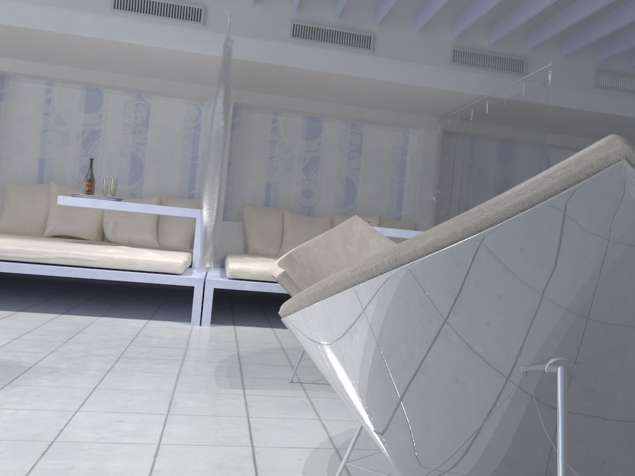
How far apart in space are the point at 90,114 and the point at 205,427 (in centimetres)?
452

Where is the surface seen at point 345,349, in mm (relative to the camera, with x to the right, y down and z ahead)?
(44, 178, 874)

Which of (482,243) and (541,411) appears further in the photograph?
(541,411)

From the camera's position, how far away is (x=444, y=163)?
5.51 m

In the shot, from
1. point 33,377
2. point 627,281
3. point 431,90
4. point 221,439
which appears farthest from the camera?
point 431,90

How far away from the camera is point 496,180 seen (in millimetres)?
4439

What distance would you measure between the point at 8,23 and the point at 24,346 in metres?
2.87

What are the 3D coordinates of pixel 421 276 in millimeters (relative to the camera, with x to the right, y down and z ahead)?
(138, 51, 732)

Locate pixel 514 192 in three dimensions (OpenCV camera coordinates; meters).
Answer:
(0.24, -0.06, 0.66)

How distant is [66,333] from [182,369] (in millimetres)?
872

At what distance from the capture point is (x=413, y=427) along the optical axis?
2.87 feet

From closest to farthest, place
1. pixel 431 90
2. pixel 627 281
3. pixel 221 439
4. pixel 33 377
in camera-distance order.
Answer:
pixel 627 281 < pixel 221 439 < pixel 33 377 < pixel 431 90

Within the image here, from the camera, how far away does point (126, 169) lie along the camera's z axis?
17.9 ft

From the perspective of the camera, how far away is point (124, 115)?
544cm

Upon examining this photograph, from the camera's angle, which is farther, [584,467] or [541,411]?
[584,467]

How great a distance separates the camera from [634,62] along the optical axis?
5016mm

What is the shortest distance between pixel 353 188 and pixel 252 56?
6.30 ft

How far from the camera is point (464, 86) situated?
479 cm

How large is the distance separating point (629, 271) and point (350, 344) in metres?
0.40

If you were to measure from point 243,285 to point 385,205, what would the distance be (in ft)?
9.23

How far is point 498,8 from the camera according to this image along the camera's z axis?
4833mm

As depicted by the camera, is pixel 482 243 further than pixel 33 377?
No

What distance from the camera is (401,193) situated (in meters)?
5.95
